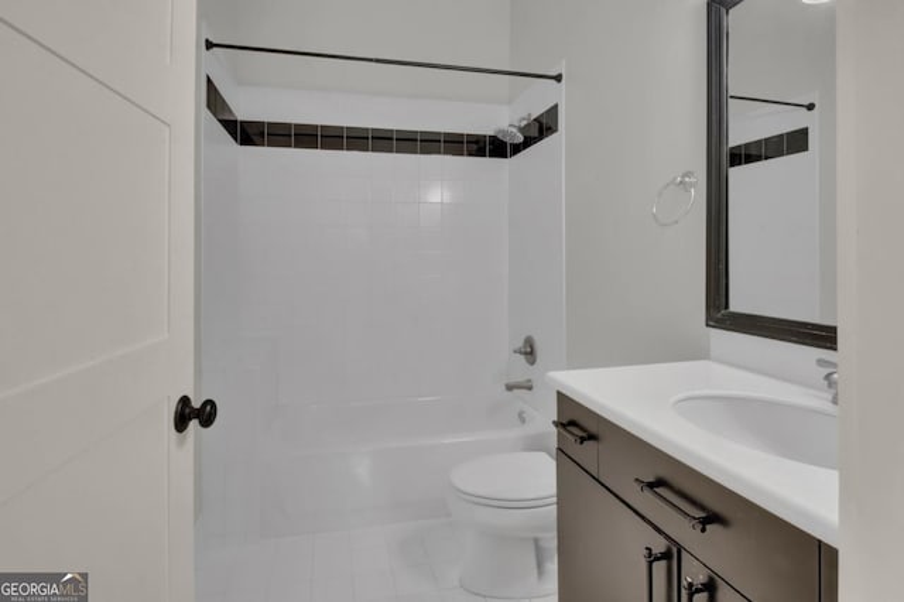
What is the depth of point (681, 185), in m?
1.521
